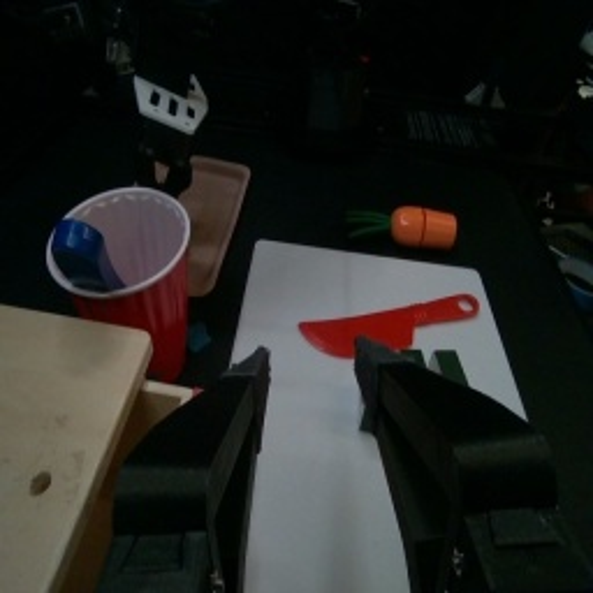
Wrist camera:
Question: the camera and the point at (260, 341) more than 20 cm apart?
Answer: yes

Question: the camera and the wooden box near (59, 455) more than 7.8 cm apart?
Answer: yes

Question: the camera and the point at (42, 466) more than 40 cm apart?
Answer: no

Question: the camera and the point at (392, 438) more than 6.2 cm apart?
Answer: yes

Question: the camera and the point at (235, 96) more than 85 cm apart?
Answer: no

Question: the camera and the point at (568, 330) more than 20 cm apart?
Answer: yes

